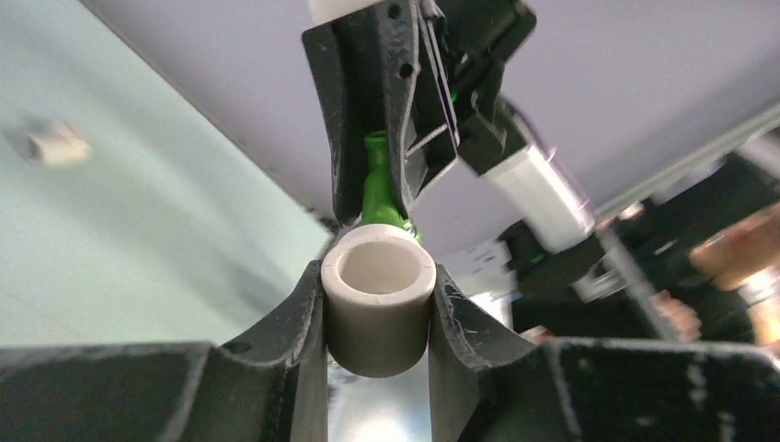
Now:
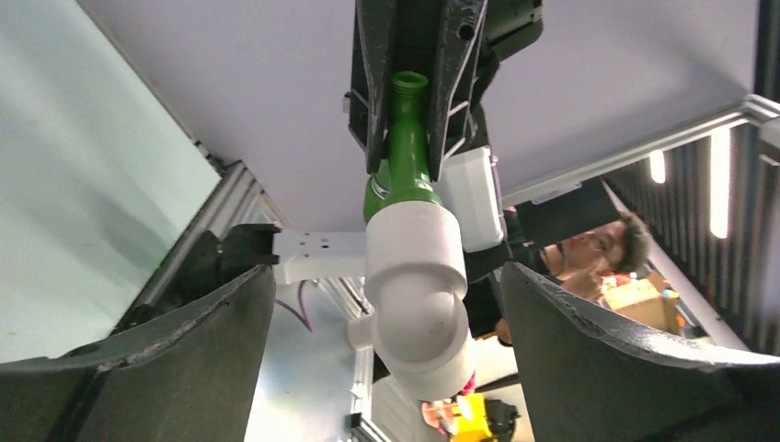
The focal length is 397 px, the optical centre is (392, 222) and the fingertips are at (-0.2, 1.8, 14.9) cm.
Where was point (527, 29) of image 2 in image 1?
[518, 25]
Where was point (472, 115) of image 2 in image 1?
[494, 126]
